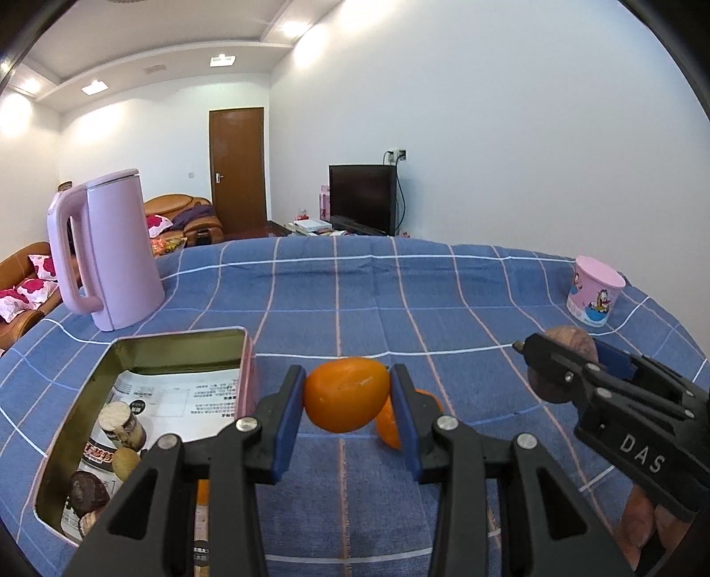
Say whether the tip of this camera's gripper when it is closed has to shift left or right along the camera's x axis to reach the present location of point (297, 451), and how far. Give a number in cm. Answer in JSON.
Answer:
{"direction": "left", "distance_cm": 3.4}

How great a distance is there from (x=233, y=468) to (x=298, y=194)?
3.261 meters

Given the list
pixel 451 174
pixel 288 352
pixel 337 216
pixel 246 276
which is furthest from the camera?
pixel 337 216

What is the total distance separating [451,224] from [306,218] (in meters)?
1.386

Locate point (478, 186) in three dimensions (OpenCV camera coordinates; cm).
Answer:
(63.5, -57.0, 112.0)

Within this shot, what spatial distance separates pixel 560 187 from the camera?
0.758 meters

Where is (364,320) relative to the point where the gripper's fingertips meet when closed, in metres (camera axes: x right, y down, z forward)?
(0.020, -0.015, 0.183)

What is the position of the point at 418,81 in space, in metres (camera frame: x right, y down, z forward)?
(0.419, -1.300, 1.156)

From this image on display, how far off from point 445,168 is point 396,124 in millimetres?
501

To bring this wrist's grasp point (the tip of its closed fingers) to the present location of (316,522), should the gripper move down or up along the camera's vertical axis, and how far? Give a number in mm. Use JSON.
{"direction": "down", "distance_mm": 90}

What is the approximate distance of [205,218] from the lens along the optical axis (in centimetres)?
288.4

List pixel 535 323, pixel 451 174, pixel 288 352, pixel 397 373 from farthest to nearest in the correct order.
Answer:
pixel 451 174 → pixel 535 323 → pixel 288 352 → pixel 397 373

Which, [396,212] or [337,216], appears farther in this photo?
[337,216]

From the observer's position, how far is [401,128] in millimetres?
1415

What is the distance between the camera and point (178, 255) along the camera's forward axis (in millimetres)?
398

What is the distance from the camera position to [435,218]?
1.431 m

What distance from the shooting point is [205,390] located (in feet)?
0.671

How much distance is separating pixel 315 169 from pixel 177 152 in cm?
230.9

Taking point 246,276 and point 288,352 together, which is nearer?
point 288,352

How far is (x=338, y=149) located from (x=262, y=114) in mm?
2385

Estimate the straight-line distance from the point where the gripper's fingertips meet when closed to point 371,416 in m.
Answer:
0.027

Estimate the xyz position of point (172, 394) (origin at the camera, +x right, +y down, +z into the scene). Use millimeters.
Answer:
(-154, 81, 195)

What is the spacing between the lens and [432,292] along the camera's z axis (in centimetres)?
36.3

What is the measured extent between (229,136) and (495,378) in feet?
14.340

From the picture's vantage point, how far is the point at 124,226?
0.257 metres

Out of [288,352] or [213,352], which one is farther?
[288,352]

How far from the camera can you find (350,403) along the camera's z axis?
10.4cm
